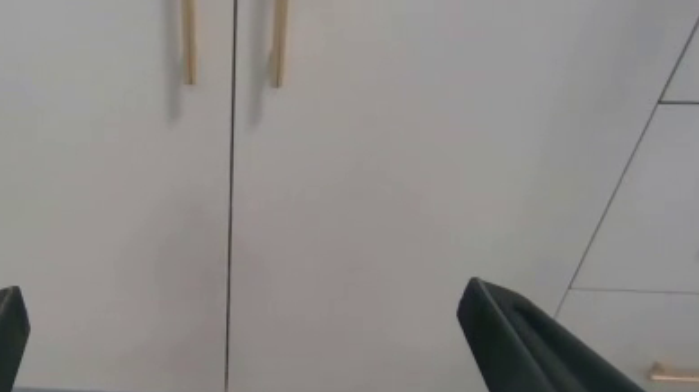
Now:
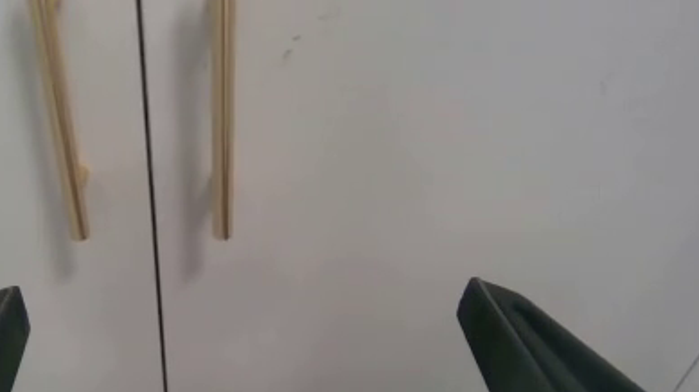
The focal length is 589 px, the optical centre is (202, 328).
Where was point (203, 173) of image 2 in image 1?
[267, 48]
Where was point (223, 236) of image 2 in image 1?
[276, 84]
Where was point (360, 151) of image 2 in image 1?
[361, 36]
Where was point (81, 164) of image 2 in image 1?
[196, 40]
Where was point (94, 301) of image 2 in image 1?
[192, 138]
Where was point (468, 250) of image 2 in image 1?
[432, 110]
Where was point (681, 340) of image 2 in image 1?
[587, 191]
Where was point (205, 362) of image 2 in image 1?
[260, 191]
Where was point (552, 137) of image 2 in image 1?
[479, 30]
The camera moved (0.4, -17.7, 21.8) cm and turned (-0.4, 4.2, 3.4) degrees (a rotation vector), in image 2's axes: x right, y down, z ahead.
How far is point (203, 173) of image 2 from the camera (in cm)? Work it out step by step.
In image 1: (267, 48)
Lens distortion: small
With the camera's turn undone = (267, 48) rotated by (0.4, -4.2, -3.4) degrees = (207, 42)
Disparity in y = 42 - 173 = -131 px
Pixels from centre = 42 - 328 = -286 px
Depth = (focal length · move down - pixels from centre · move ahead) / disparity = (589 · (-17.7) - (-286) · 21.8) / (-131) = (-10425.3 - (-6234.8)) / (-131) = -4190.5 / (-131) = 32.0 cm
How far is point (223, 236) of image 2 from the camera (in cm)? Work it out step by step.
In image 1: (276, 84)
Lens distortion: small
With the camera's turn undone = (276, 84) rotated by (0.4, -4.2, -3.4) degrees = (218, 78)
Disparity in y = 78 - 236 = -158 px
Pixels from centre = 78 - 328 = -250 px
Depth = (focal length · move down - pixels from centre · move ahead) / disparity = (589 · (-17.7) - (-250) · 21.8) / (-158) = (-10425.3 - (-5450)) / (-158) = -4975.3 / (-158) = 31.5 cm
